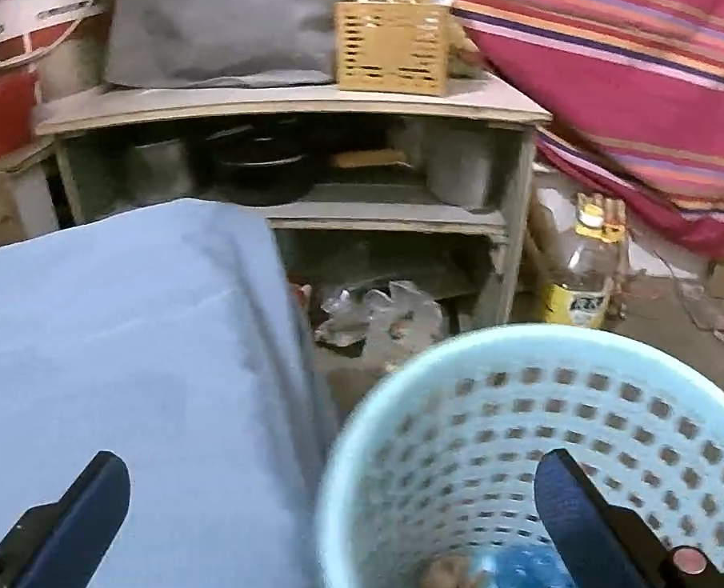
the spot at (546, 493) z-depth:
102 mm
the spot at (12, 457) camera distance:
210 mm
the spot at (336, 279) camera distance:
969 mm
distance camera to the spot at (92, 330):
302 mm
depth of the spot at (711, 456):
234 mm
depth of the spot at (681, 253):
1238 mm
